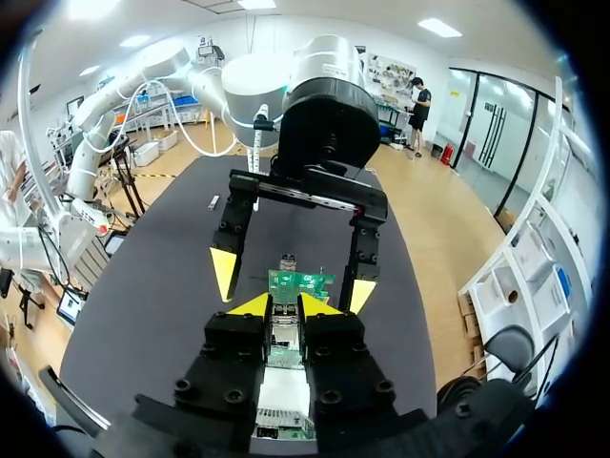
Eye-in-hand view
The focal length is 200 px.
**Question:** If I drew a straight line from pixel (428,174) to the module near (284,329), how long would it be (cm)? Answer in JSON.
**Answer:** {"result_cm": 337.8}

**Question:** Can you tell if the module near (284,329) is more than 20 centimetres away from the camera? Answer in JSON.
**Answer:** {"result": false}

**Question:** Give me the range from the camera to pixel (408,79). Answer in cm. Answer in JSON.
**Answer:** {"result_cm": 292.5}

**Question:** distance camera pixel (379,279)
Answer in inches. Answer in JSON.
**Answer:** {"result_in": 13.9}

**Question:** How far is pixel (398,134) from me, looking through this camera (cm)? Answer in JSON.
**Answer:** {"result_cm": 330.6}

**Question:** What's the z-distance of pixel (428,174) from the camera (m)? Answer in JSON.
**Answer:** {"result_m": 2.591}

